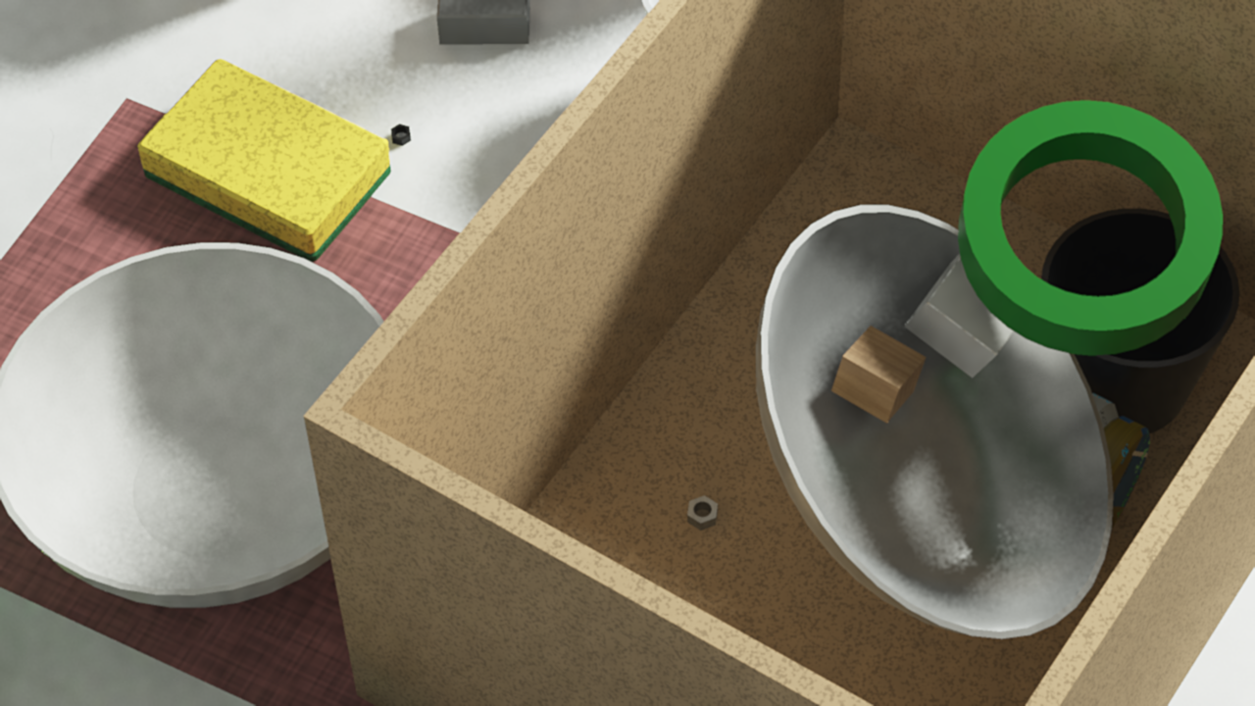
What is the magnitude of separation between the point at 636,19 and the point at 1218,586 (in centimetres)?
45.1

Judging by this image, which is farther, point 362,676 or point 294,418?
point 294,418

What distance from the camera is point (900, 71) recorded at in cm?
146.2

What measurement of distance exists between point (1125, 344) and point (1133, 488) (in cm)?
15.7

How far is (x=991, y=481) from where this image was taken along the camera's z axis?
51.50 inches

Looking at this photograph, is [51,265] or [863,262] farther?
[51,265]

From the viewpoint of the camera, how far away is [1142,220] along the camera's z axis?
1388mm

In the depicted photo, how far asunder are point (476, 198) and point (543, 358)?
0.644 feet

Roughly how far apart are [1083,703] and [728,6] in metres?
0.360

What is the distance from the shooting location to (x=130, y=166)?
1.513 meters

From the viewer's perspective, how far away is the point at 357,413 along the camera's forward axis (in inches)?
46.35

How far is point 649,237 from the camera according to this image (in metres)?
1.366

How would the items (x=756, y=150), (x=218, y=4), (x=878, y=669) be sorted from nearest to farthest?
(x=878, y=669) → (x=756, y=150) → (x=218, y=4)

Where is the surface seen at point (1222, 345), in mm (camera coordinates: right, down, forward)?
(279, -3, 1435)

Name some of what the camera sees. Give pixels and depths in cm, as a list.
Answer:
- block (878, 374): 125.6 cm
- bowl (953, 462): 130.3 cm

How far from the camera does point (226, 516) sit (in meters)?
1.391

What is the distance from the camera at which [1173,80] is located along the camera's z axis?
1.353 meters

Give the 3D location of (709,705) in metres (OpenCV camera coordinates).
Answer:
(0.030, 0.131, 1.139)
